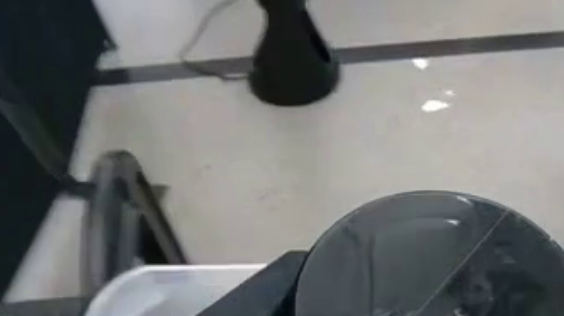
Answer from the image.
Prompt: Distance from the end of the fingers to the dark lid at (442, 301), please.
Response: Roughly 3.0 centimetres.

